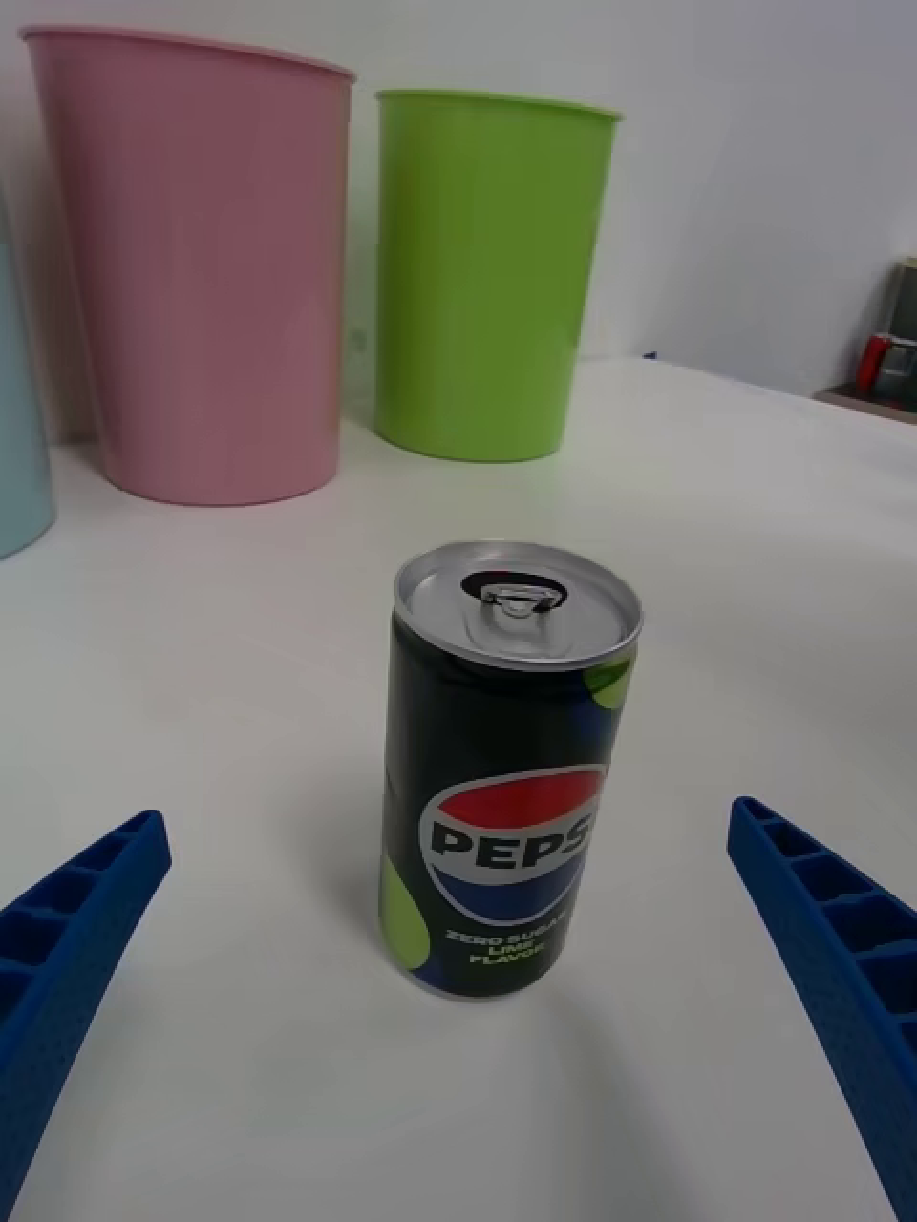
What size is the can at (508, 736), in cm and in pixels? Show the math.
True size ≈ 11.3 cm
Edges: (488, 996), (523, 543)
Size in pixels = √((523 − 488)² + (996 − 543)²) = 454 px
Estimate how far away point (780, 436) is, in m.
0.676
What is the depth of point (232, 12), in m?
0.463
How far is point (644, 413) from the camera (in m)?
0.707
